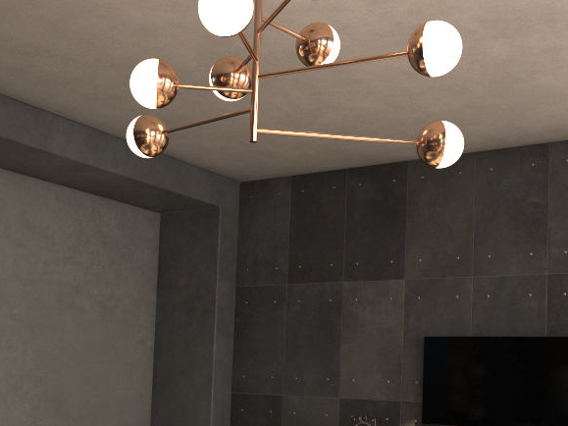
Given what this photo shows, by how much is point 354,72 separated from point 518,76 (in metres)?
1.00

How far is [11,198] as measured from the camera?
7.02m

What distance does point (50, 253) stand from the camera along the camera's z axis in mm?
7319

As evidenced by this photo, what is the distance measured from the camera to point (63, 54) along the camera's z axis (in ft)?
17.7

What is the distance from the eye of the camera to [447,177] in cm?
734

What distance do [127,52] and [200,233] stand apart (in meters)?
3.16

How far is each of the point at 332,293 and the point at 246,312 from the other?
3.05 feet

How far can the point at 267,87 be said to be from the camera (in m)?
5.88

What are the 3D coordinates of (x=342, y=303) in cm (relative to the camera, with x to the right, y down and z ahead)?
(52, 80, 764)

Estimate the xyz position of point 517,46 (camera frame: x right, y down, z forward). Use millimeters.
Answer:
(1303, -916, 5138)

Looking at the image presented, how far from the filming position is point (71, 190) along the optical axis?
7.60 metres

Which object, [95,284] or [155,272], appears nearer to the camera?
[95,284]

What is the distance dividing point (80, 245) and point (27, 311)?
0.85 meters

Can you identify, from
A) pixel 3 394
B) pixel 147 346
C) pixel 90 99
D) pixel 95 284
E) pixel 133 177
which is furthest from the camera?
pixel 147 346

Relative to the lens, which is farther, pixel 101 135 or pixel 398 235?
pixel 398 235

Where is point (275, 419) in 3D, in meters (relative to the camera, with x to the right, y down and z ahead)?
(-0.07, 1.88, 7.78)

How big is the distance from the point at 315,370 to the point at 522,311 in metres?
1.89

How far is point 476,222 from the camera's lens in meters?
7.13

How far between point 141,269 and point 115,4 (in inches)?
156

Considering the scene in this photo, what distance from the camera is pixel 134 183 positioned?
24.1 ft

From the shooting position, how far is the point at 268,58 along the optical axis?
17.6 feet

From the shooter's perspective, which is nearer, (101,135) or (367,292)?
(101,135)

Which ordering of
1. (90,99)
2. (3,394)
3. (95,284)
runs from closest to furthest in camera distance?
(90,99), (3,394), (95,284)
